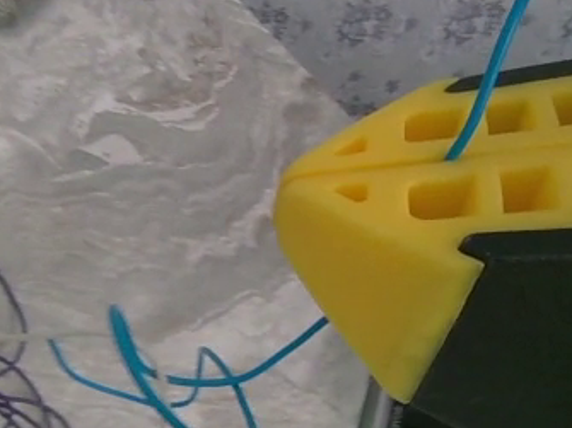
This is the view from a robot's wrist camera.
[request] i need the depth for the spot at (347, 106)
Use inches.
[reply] Looks like 24.9 in.
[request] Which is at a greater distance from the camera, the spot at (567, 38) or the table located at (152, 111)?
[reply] The spot at (567, 38) is more distant.
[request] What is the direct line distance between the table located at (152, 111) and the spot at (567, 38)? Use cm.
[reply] Around 34.6 cm.
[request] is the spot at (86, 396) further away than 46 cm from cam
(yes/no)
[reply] No.
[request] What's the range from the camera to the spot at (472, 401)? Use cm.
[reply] About 11.3 cm from the camera.
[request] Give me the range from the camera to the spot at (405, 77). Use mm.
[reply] Estimated at 606 mm.
